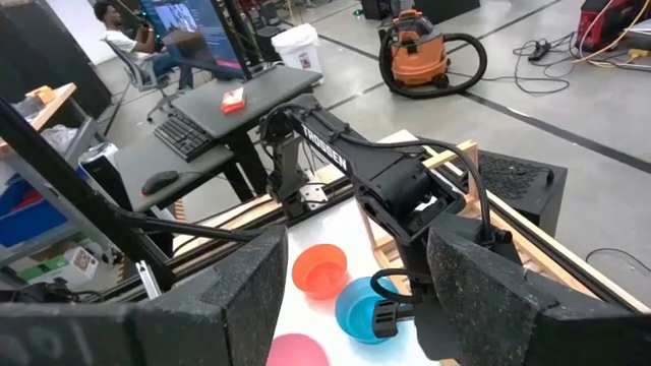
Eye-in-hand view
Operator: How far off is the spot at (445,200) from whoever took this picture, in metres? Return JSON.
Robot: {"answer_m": 0.360}
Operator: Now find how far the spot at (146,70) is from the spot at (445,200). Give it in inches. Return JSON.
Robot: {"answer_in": 196.6}
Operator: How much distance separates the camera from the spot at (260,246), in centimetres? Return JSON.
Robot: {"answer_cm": 8.9}
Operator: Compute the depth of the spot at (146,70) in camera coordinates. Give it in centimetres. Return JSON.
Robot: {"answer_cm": 435.6}
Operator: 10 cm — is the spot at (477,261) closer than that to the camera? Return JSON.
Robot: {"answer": true}
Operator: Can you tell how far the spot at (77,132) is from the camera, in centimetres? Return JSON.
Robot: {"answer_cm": 255.4}
